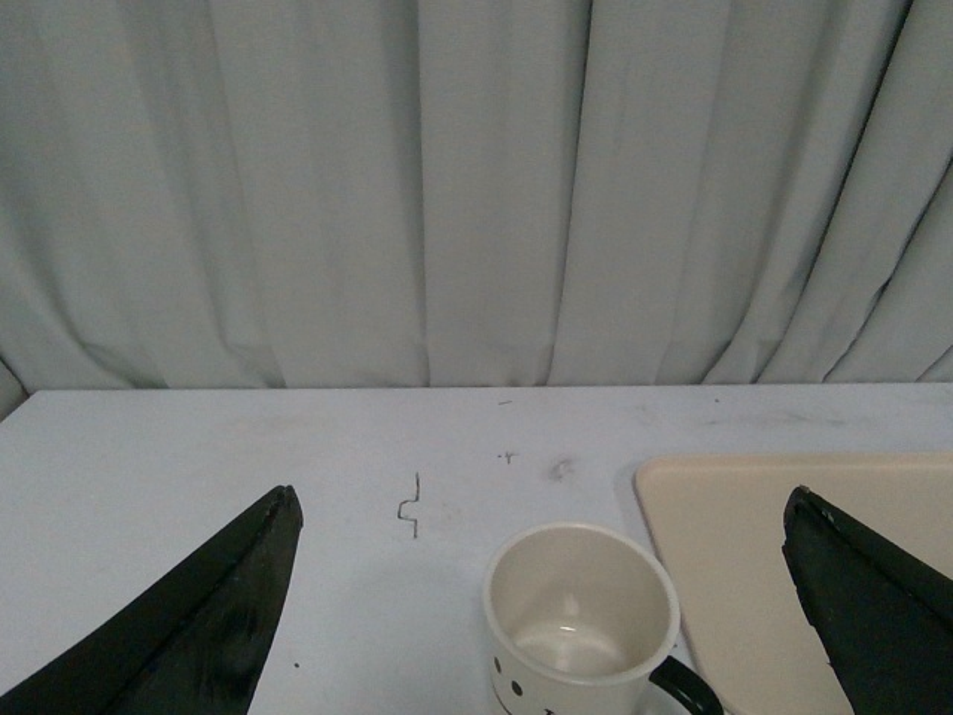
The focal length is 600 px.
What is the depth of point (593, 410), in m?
0.572
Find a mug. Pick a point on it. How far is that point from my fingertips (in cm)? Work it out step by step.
Where the fingertips would meet: pixel (528, 491), depth ≈ 10.2 cm
Mug: pixel (581, 604), depth ≈ 36.5 cm
Forward = object depth - fingertip depth = 36.5 - 10.2 = 26.3 cm
Right of the fingertips ≈ 5.6 cm
Down from the fingertips ≈ 12.5 cm
Distance = √(forward² + right² + down²) = √(26.3² + 5.6² + 12.5²) = 29.7 cm
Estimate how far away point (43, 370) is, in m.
0.582
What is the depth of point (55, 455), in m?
0.513
